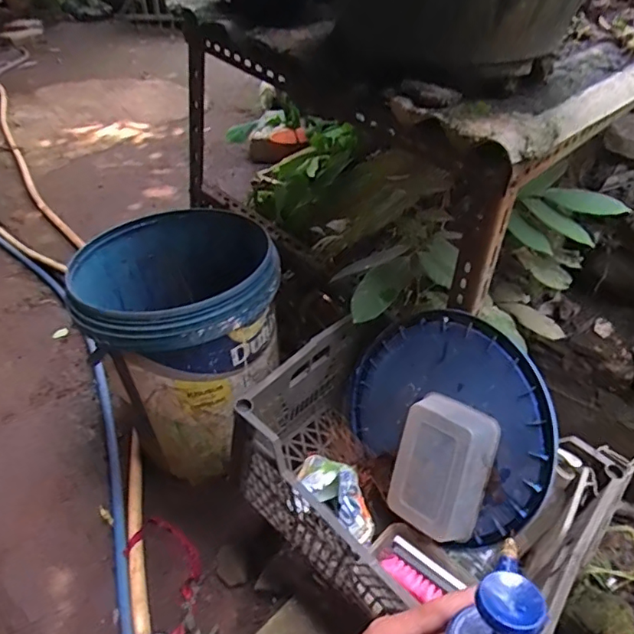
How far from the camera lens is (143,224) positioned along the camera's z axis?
0.88 meters

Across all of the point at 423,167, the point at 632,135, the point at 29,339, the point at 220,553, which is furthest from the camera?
the point at 632,135

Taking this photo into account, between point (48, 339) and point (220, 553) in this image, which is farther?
point (48, 339)

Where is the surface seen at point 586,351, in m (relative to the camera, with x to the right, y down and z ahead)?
(1.192, 0.154, 2.332)

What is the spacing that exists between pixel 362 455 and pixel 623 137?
1974 millimetres

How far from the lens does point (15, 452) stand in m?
0.99

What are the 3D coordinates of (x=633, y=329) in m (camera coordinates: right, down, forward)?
(1.326, 0.053, 2.204)

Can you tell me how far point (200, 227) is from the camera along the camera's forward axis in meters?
0.89

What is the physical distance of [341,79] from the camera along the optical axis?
4.874ft

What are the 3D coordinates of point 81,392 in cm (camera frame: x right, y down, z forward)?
(-48.9, 15.7, 109.4)

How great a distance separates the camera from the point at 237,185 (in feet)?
6.57

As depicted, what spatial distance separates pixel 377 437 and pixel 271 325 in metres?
0.24

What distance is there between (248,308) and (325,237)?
415 millimetres

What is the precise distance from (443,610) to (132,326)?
521 millimetres

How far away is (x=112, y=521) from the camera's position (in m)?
0.88

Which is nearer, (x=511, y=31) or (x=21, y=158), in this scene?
(x=511, y=31)

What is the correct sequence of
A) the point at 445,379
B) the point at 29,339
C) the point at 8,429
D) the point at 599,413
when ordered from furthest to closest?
1. the point at 599,413
2. the point at 29,339
3. the point at 8,429
4. the point at 445,379

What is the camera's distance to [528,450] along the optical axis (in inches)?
23.79

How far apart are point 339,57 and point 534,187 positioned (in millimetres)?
744

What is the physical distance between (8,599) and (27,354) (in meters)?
0.58

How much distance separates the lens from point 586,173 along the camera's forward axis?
2181mm

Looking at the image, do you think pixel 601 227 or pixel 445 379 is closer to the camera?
pixel 445 379

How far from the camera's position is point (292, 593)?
74.7 centimetres
